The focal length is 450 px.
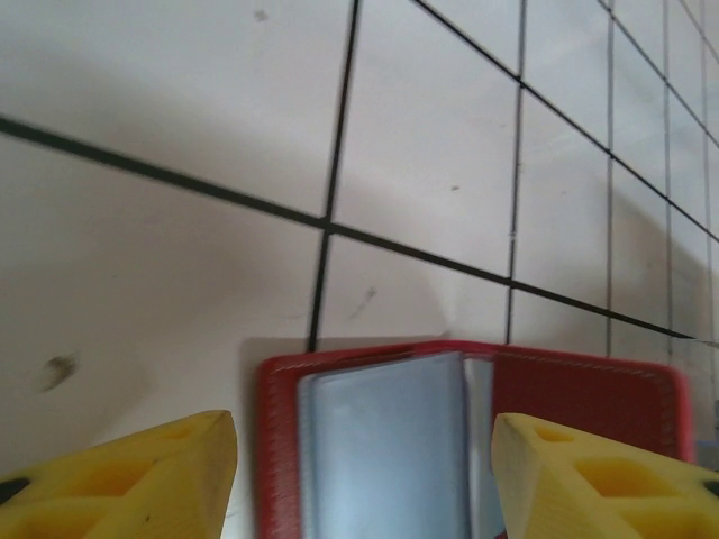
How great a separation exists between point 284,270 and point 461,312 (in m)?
0.08

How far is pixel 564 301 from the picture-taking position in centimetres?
22.8

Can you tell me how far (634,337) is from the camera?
0.909 ft

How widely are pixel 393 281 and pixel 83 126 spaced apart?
99 millimetres

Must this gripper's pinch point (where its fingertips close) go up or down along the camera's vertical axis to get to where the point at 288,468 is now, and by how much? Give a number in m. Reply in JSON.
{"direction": "down", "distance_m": 0.020}

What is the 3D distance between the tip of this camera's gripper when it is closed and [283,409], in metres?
0.04

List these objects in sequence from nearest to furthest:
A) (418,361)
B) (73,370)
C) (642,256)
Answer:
(73,370)
(418,361)
(642,256)

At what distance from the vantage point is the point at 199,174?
0.12 metres

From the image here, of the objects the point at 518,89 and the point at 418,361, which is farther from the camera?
the point at 518,89

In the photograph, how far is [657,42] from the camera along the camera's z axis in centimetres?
34.5

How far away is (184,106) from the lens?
114 millimetres

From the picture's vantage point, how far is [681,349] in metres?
0.33

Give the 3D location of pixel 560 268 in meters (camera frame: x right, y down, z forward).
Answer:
(0.104, -0.002, 0.226)

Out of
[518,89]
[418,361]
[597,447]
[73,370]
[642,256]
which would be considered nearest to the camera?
[597,447]

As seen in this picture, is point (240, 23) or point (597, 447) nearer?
point (597, 447)

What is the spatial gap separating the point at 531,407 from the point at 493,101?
136 millimetres

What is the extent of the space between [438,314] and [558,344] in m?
0.09

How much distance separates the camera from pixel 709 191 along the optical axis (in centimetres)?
40.6

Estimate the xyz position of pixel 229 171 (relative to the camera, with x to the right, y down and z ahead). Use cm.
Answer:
(-3.5, -2.7, 12.1)

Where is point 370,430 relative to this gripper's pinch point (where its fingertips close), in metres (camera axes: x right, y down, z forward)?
(0.003, 0.015, 0.044)

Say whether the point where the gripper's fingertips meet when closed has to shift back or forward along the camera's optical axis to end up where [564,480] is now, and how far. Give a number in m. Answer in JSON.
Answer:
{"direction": "back", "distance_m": 0.030}

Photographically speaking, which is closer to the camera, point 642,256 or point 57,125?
point 57,125

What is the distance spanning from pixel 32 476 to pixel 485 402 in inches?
5.51

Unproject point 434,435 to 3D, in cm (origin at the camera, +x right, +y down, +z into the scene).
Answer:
(2.6, 5.6, 15.2)

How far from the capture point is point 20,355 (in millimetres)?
90

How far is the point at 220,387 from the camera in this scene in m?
0.12
